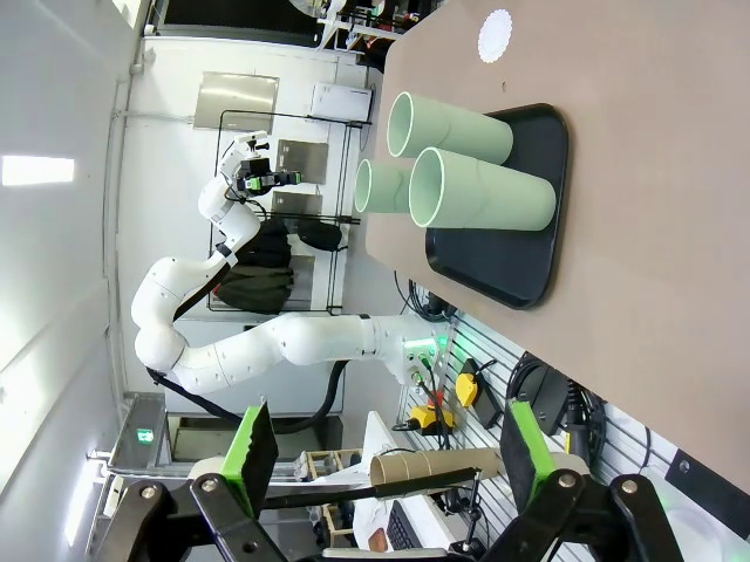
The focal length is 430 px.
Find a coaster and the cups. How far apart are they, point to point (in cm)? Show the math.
Coaster: pixel (497, 35), depth ≈ 56.1 cm
Cups: pixel (479, 191), depth ≈ 42.5 cm
Difference across the image ≈ 30.8 cm
Depth difference = 56.1 - 42.5 = 13.6 cm
Total distance = √(difference across the image² + depth difference²) = √(30.8² + 13.6²) = 33.7 cm
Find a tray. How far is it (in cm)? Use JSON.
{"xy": [517, 269], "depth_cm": 54.3}
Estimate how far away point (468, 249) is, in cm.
66.5
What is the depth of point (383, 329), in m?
1.014
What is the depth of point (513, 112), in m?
0.522
